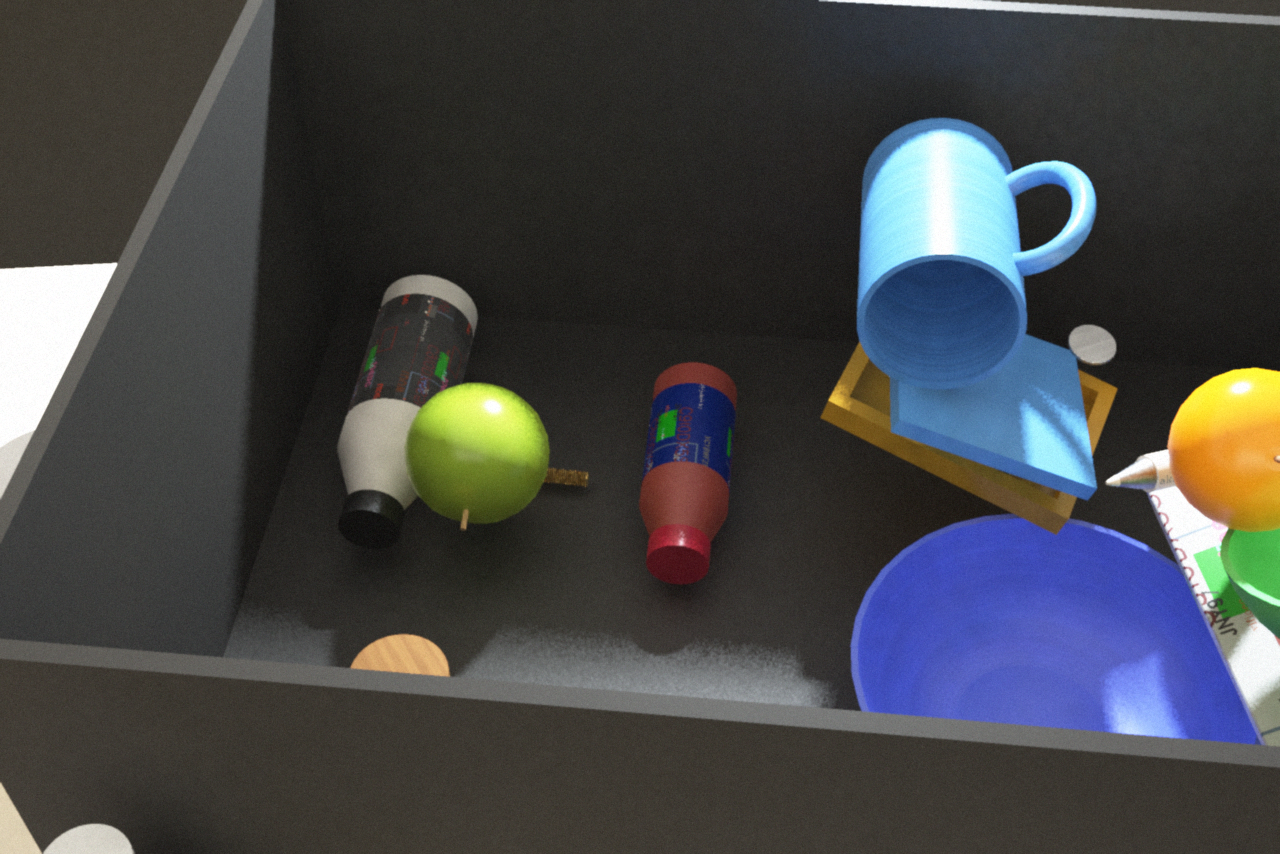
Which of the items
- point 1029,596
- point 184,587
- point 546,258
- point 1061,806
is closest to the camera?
point 1061,806

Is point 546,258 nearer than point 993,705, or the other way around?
point 993,705

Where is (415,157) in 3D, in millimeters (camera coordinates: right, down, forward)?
(-117, -141, 816)

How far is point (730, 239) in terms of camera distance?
836 mm

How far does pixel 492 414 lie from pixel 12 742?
0.28m

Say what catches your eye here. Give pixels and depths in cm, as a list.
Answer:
- tile (1009,419): 70.1 cm

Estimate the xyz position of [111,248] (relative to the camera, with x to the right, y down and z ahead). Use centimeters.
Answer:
(-80.0, -27.0, 236.5)

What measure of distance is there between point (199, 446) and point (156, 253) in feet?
0.33

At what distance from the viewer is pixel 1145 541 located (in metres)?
0.78

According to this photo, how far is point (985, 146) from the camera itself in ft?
2.37

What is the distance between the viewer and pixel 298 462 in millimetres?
820

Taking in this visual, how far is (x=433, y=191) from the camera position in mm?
832

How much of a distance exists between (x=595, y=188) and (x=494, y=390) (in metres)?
0.14

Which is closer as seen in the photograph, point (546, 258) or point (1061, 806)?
point (1061, 806)

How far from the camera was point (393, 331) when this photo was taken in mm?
813

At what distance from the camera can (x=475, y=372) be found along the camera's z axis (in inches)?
34.08

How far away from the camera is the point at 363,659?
693 mm

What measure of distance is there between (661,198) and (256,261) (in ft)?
0.70
